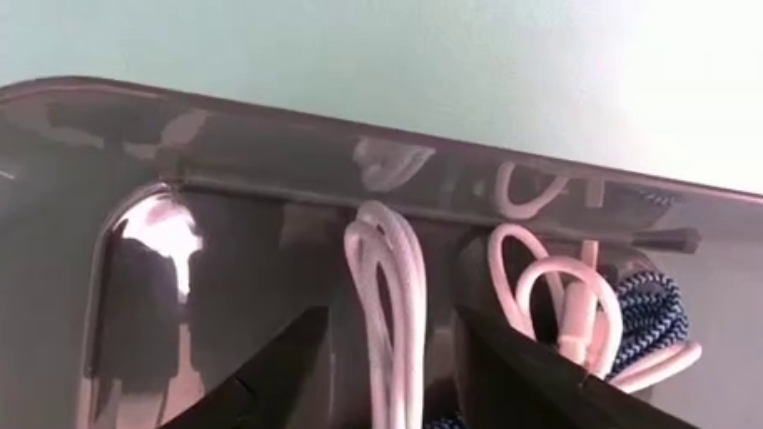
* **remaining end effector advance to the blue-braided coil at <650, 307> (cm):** 4
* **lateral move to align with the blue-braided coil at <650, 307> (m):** 0.08 to the right
